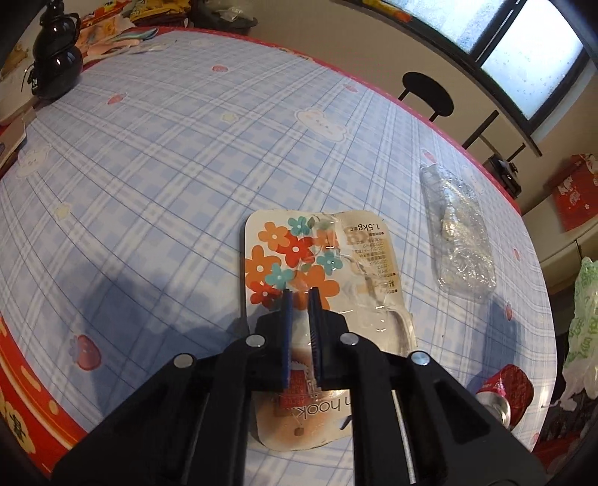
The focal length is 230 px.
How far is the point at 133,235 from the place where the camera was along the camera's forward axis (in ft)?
0.433

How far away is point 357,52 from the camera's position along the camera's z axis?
0.839 metres

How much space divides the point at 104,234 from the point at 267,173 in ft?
0.469

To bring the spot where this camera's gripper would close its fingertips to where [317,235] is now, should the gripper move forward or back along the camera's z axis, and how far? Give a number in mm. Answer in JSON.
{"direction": "forward", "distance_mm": 38}

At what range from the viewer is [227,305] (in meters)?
0.133

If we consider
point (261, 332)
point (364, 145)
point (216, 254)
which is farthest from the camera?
point (364, 145)

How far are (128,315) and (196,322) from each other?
0.047 meters

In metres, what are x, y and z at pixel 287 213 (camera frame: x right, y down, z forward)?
(-0.009, -0.019, 0.172)

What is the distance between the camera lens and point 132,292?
0.382ft

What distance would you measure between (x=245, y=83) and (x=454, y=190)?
1.020ft

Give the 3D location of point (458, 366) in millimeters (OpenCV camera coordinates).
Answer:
(155, 124, 158)

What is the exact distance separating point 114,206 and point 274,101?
0.712 feet

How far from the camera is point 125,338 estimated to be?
0.334 feet

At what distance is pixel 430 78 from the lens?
25.17 inches

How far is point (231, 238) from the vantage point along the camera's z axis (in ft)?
0.508

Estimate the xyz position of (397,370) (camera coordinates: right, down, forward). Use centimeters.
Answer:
(3.5, 4.6, 6.6)

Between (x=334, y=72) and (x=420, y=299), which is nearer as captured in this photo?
(x=420, y=299)

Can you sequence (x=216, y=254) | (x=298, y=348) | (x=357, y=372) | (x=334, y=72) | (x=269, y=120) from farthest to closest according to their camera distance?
1. (x=334, y=72)
2. (x=269, y=120)
3. (x=216, y=254)
4. (x=298, y=348)
5. (x=357, y=372)

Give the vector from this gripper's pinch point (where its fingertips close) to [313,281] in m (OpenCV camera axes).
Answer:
(0.009, -0.008, 0.016)

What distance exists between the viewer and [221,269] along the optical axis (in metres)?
0.142

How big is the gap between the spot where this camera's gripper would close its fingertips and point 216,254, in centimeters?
6.2

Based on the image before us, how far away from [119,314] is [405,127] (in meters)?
0.443

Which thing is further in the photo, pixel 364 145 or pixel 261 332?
pixel 364 145

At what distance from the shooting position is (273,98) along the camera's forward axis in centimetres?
25.3

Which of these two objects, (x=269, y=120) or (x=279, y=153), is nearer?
(x=279, y=153)

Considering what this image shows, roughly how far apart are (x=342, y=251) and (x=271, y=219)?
57mm

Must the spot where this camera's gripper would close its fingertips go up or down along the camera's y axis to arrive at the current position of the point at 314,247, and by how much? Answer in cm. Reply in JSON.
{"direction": "up", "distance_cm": 2.9}
